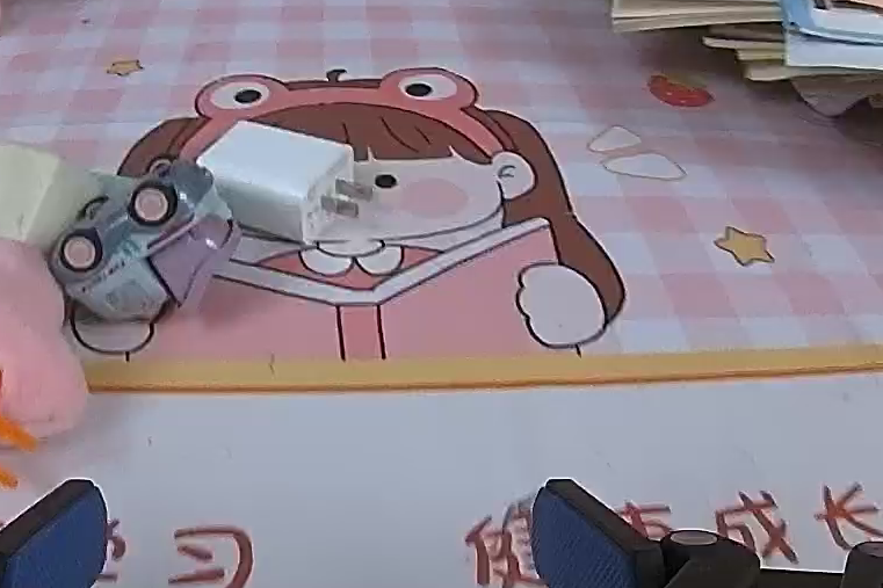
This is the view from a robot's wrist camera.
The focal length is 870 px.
**Question:** Which object lies further away from the lens, the white charger plug or the grey toy car?
**Answer:** the white charger plug

**Question:** Please estimate how far the white charger plug at column 282, row 190 lies from the cream block at column 15, row 190. [inches] Roughly is fine. Don't use digits.
**Answer:** four inches

**Question:** What distance is the cream block from the camera at, in inches? Roughly is fine. Don't use digits.
**Answer:** twelve inches

**Question:** Does the white charger plug measure wider than 1 inch across?
**Answer:** yep

